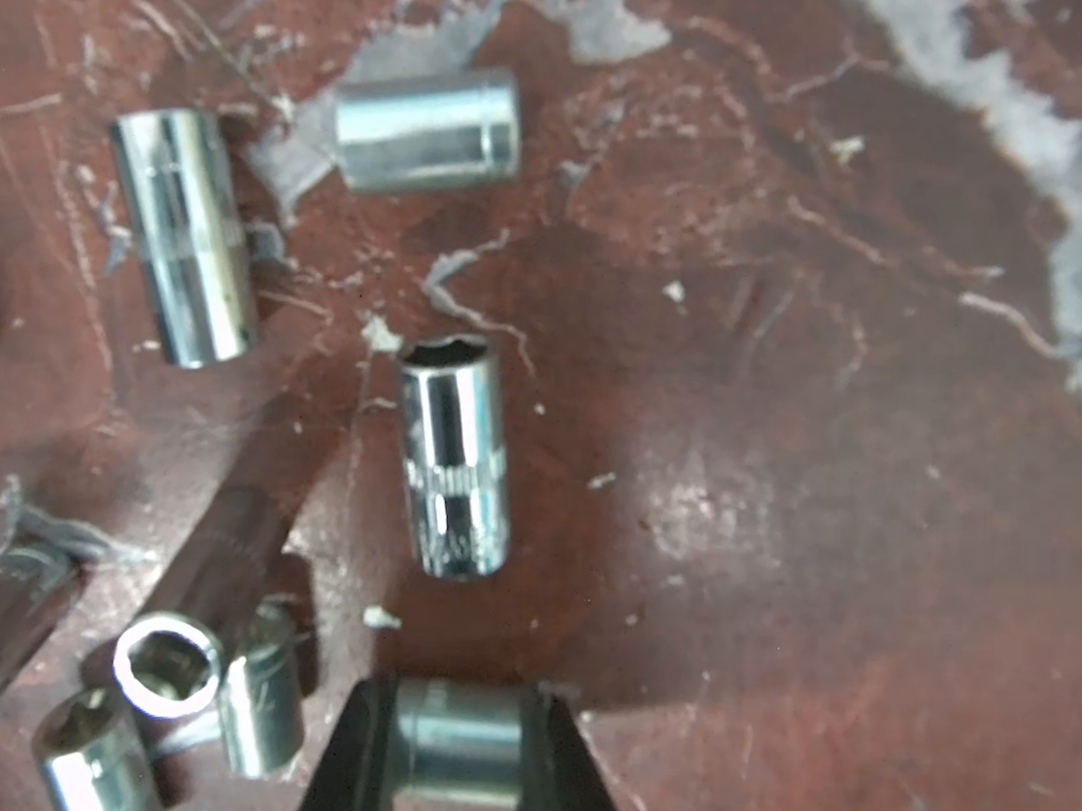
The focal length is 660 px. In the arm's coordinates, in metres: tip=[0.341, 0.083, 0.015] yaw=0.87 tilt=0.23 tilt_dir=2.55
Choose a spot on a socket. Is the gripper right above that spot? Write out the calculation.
Socket: at (462, 742)
Where the gripper would land: (454, 710)
Error right in the image: about 0.002 m
Error up in the image: about 0.001 m
Image right, in the arm's axes = (cos(yaw), sin(yaw)) = (cos(0.87), sin(0.87)) = (0.645, 0.764)
Image up, in the arm's axes = (-sin(yaw), cos(yaw)) = (-0.764, 0.645)
Move = error right * image right + error up * image up = 0.002 * (0.645, 0.764) + 0.001 * (-0.764, 0.645) = (0.001, 0.002) m
Goal = tip + move = (0.341, 0.083) + (0.001, 0.002) = (0.342, 0.085) m
Distance to move = sqrt(0.001^2 + 0.002^2) = 0.002 m
Lined up (within 0.02 m)? 0.002 < 0.02, so yes
